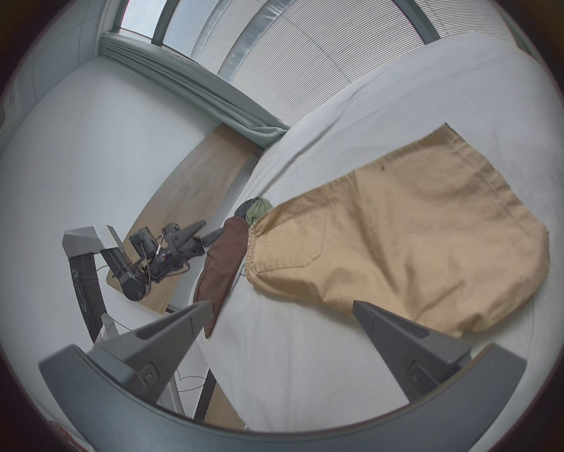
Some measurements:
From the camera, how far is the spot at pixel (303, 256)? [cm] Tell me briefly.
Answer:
The spot at pixel (303, 256) appears at a camera distance of 23.5 cm.
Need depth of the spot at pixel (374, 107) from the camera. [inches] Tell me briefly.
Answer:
From the viewpoint of this photo, the spot at pixel (374, 107) is 13.3 in away.
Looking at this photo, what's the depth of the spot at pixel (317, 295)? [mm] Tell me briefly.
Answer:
The spot at pixel (317, 295) appears at a camera distance of 179 mm.
